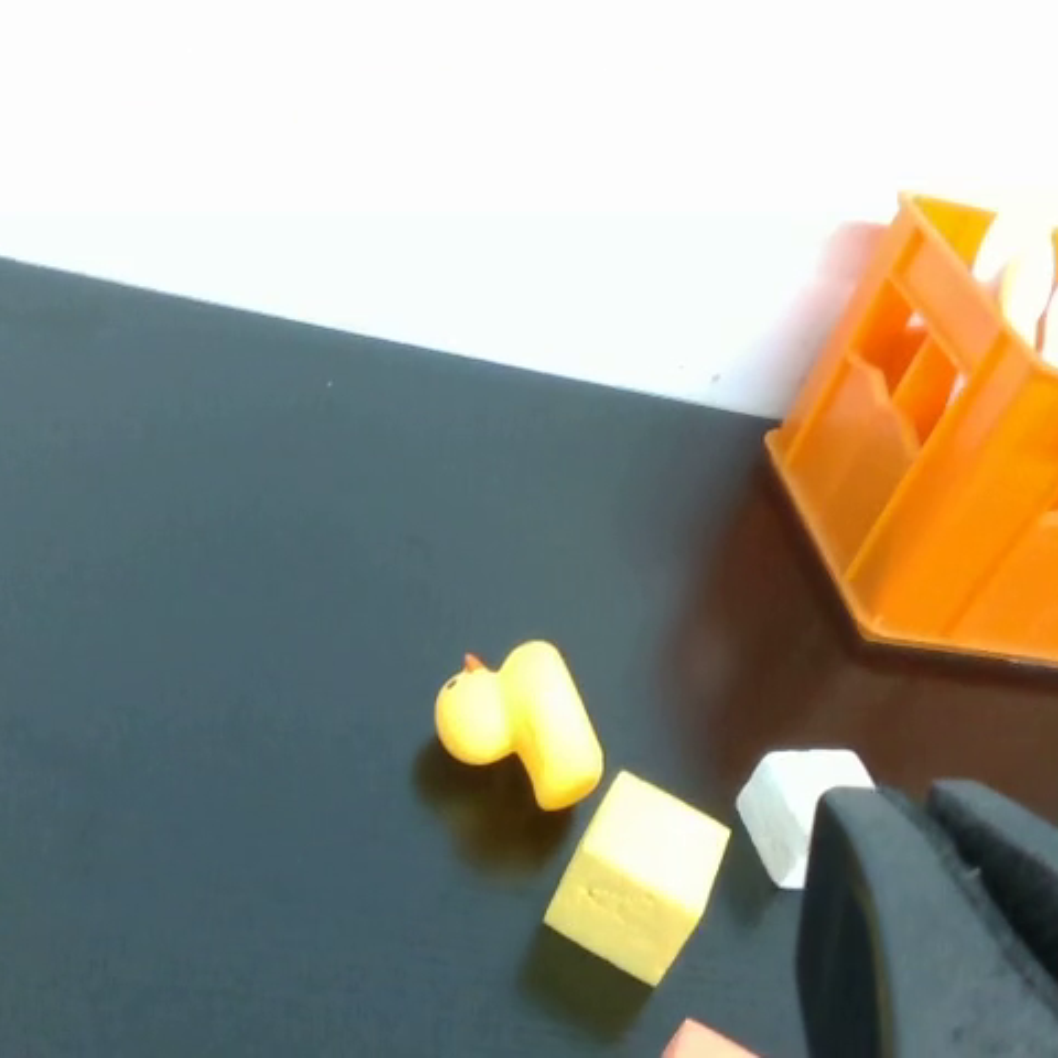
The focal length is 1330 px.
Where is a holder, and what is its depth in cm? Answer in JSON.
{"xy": [955, 508], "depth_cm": 49.7}
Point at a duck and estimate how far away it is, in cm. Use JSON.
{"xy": [519, 719], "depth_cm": 41.2}
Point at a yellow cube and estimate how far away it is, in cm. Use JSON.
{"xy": [642, 871], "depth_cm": 36.9}
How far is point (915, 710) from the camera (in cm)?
51.9
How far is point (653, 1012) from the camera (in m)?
0.379
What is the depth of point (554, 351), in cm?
64.0
